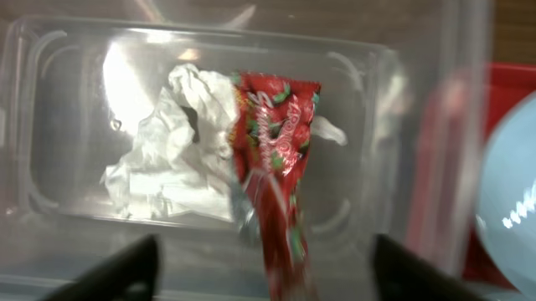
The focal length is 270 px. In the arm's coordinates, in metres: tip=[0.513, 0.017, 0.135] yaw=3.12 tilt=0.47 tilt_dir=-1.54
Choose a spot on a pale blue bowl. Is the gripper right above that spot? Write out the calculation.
Pale blue bowl: at (507, 196)
Spot straight below the gripper: (270, 204)
Offset right in the image ~ 0.199 m
Offset up in the image ~ -0.001 m
Image right, in the arm's axes = (cos(yaw), sin(yaw)) = (cos(3.12), sin(3.12)) = (-1.000, 0.022)
Image up, in the arm's axes = (-sin(yaw), cos(yaw)) = (-0.022, -1.000)
Move = offset right * image right + offset up * image up = 0.199 * (-1.000, 0.022) + (-0.001) * (-0.022, -1.000) = (-0.199, 0.005) m
Goal = tip + move = (0.513, 0.017) + (-0.199, 0.005) = (0.314, 0.022) m
Distance to move = sqrt((-0.199)**2 + 0.005**2) = 0.199 m
Lined up (within 0.02 m)? 0.199 >= 0.02, so no
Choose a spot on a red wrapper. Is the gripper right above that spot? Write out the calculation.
Red wrapper: at (276, 99)
Spot straight below the gripper: (270, 204)
Offset right in the image ~ 0.003 m
Offset up in the image ~ 0.070 m
Image right, in the arm's axes = (cos(yaw), sin(yaw)) = (cos(3.12), sin(3.12)) = (-1.000, 0.022)
Image up, in the arm's axes = (-sin(yaw), cos(yaw)) = (-0.022, -1.000)
Move = offset right * image right + offset up * image up = 0.003 * (-1.000, 0.022) + 0.070 * (-0.022, -1.000) = (-0.005, -0.070) m
Goal = tip + move = (0.513, 0.017) + (-0.005, -0.070) = (0.508, -0.053) m
Distance to move = sqrt((-0.005)**2 + (-0.070)**2) = 0.070 m
Lined up (within 0.02 m)? 0.070 >= 0.02, so no
